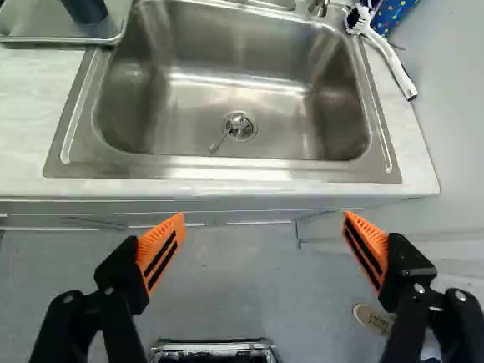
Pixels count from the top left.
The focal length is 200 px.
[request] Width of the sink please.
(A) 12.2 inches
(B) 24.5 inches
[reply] B
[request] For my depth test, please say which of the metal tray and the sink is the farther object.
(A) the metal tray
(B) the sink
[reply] B
